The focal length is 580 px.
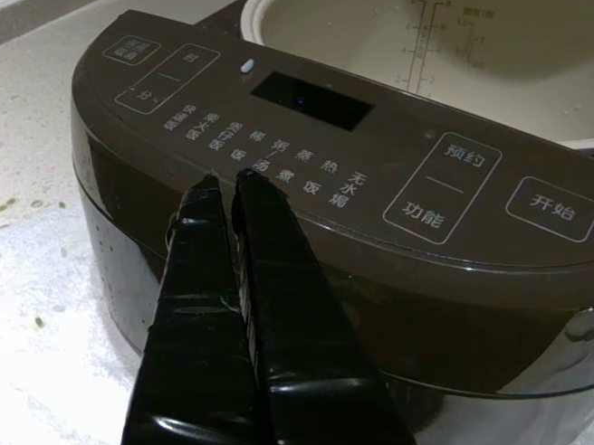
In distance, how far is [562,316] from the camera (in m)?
0.17

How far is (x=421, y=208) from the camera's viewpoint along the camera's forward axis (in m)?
0.18

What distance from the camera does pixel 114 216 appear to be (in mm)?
210

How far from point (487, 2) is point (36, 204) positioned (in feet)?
1.18

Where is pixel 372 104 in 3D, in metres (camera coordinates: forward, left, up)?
(0.208, -0.025, 0.041)

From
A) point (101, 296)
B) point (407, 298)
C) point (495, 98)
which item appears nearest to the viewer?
point (407, 298)

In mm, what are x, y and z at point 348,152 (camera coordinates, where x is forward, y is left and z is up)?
(192, -15, 22)

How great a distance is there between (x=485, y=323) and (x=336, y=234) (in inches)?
1.78

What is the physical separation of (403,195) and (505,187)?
0.03 meters

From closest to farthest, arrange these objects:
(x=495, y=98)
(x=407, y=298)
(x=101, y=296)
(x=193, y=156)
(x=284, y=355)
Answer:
(x=284, y=355) < (x=407, y=298) < (x=193, y=156) < (x=101, y=296) < (x=495, y=98)

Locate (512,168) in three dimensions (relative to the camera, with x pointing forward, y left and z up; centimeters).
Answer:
(18.9, -6.3, 1.6)

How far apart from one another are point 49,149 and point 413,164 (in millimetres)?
396

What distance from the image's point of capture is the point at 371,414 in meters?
0.08

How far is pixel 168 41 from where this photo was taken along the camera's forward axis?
235mm

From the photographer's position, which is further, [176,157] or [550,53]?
[550,53]

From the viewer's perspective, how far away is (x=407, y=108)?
207 mm

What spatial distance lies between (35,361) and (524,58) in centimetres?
37.9

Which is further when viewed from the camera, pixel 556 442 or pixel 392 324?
pixel 556 442

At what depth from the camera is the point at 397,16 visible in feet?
1.40

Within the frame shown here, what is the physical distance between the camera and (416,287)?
0.16 metres

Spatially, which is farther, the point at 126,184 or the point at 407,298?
the point at 126,184

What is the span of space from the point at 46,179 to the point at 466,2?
34.4 cm

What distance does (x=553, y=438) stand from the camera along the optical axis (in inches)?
8.19
